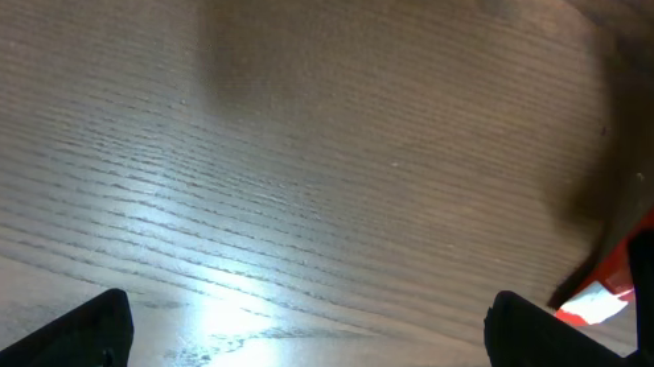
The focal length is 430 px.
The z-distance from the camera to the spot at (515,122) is 225 mm.
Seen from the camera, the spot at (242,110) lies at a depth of 197 mm.
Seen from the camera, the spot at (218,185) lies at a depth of 206 mm.
